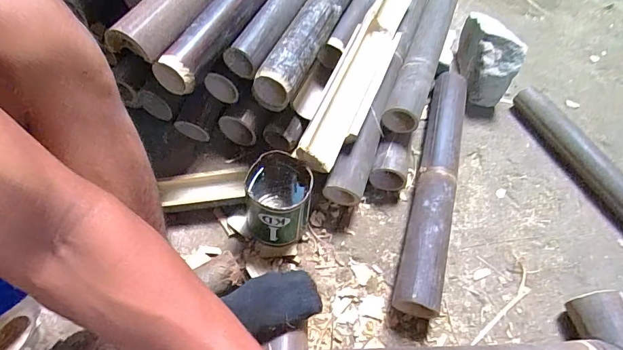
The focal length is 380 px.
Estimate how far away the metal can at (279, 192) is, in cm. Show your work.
Endpoints: (278, 150), (278, 246)
True size ~ 15.4 cm
Size in the image = 246 - 150 = 96 px
Distance = focal length * true size / size in the image = 380 * 15.4 / 96 = 61.0 cm
